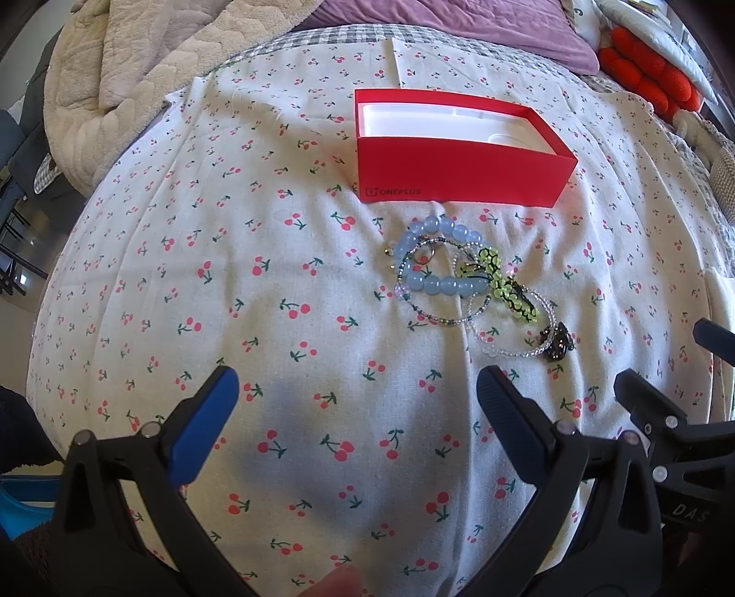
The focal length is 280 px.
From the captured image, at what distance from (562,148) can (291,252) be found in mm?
240

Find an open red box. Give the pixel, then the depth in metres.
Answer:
(459,174), 0.183 metres

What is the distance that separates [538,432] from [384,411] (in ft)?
0.301

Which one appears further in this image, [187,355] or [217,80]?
[217,80]

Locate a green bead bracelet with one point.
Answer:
(510,285)

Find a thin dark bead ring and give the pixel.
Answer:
[440, 321]

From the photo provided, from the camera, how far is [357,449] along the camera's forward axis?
0.438ft

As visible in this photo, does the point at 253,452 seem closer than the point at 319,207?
Yes

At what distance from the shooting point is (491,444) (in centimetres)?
12.7

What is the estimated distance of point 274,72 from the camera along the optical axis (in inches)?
12.19

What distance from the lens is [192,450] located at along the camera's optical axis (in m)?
0.065

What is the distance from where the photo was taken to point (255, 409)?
0.141 metres

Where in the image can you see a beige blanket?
(101, 77)

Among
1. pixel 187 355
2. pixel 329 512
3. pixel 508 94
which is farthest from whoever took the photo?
pixel 508 94

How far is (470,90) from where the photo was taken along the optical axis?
0.292 meters

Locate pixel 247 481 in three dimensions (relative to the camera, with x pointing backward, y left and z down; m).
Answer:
(-0.123, 0.060, 0.107)

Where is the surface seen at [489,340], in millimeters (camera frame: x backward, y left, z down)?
(-158, -82, 32)

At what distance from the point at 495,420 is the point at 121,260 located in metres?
0.322

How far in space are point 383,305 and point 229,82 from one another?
15.96 inches

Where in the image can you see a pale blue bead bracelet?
(437, 256)

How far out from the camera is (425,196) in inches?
8.03

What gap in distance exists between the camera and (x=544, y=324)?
6.29 inches

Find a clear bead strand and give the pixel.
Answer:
(510, 351)
